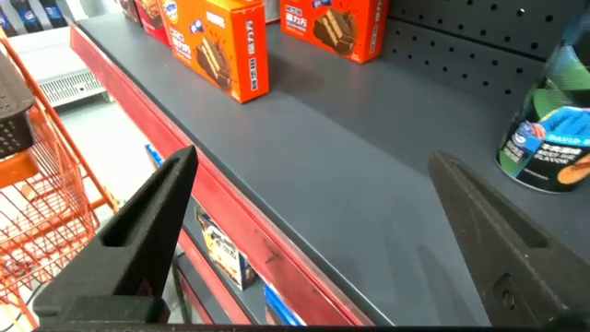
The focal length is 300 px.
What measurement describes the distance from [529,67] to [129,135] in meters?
1.567

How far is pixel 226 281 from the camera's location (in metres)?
0.600

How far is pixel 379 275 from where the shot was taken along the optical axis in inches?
7.86

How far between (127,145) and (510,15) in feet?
4.969

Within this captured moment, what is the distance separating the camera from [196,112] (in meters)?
0.333

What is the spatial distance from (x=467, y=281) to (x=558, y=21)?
0.263 m

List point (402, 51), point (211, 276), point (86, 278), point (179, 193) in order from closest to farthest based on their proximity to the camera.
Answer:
point (86, 278), point (179, 193), point (402, 51), point (211, 276)

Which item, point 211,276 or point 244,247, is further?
point 211,276

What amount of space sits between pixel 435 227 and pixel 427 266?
0.036 meters

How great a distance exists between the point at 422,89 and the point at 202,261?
546 mm

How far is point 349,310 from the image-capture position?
0.589ft

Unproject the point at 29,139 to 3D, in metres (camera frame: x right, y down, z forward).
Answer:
(-0.429, -0.036, 0.490)

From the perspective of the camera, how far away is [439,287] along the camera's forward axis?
19.4cm

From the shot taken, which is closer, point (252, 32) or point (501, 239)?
point (501, 239)

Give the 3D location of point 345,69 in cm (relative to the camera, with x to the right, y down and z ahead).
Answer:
(6.8, -12.4, 40.5)

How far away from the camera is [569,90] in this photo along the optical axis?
214 millimetres

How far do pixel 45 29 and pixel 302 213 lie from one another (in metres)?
1.861

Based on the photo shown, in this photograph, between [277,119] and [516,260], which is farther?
[277,119]

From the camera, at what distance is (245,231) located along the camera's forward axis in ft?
0.802

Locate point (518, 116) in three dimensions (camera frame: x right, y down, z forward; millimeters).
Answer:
(189, -38, 255)

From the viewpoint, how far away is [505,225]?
8.4cm

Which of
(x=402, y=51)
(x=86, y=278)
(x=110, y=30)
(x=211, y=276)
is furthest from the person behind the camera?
(x=211, y=276)

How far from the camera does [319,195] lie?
0.248 metres
